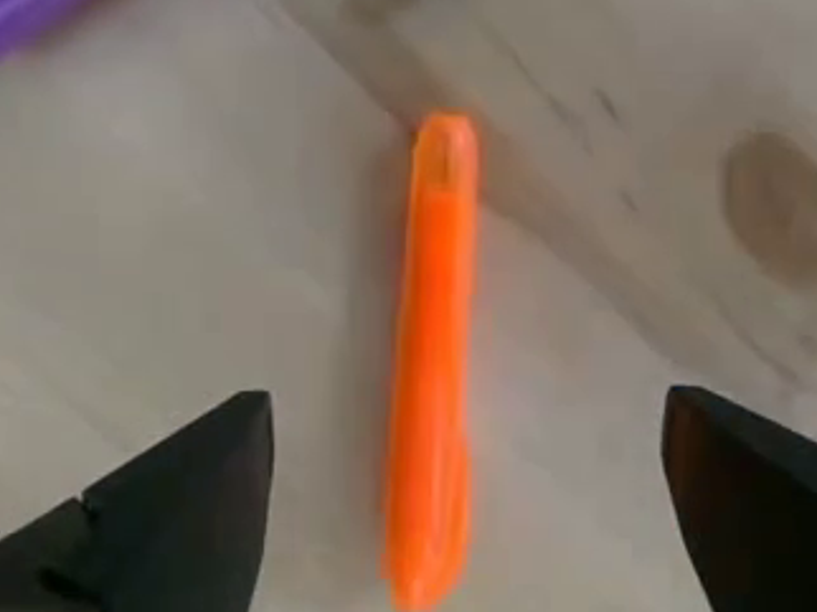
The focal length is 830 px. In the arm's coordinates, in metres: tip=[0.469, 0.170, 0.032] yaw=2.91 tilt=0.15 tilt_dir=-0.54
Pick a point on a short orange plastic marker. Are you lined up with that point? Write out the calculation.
Short orange plastic marker: at (432, 361)
Where the gripper would land: (487, 332)
Offset right in the picture ≈ -0.009 m
Offset up in the picture ≈ -0.003 m
Picture right, in the arm's axes = (cos(yaw), sin(yaw)) = (cos(2.91), sin(2.91)) = (-0.973, 0.230)
Picture up, in the arm's axes = (-sin(yaw), cos(yaw)) = (-0.230, -0.973)
Move = offset right × picture right + offset up × picture up = -0.009 × (-0.973, 0.230) + (-0.003) × (-0.230, -0.973) = (0.009, 0.001) m
Goal = tip + move = (0.469, 0.170) + (0.009, 0.001) = (0.478, 0.171) m
Distance to move = √(0.009² + 0.001²) = 0.009 m
Lined up (within 0.02 m)? 0.009 < 0.02, so yes
